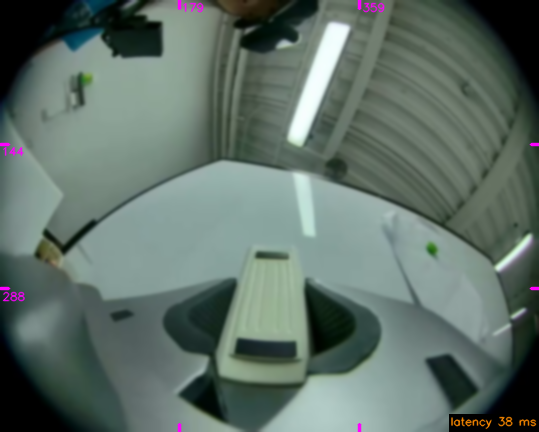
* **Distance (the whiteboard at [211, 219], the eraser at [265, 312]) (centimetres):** 18.0
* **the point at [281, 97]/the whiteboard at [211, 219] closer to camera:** whiteboard at [211, 219]
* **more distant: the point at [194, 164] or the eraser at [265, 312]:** point at [194, 164]
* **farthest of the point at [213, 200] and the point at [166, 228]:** point at [213, 200]
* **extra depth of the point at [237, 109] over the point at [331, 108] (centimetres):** 26.1
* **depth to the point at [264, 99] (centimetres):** 131.8
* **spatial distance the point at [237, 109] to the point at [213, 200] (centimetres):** 164.4
